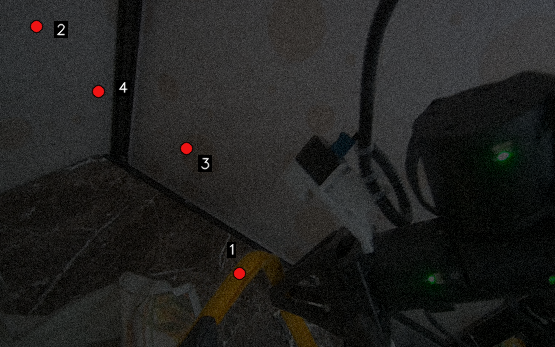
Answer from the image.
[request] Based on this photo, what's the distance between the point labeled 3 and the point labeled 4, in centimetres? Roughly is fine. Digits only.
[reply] 21
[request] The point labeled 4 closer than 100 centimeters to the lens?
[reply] yes
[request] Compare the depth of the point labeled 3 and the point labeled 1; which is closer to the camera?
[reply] point labeled 1
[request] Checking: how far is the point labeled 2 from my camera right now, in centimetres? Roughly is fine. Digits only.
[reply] 41
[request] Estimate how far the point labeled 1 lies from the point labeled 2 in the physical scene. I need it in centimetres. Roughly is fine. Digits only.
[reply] 50
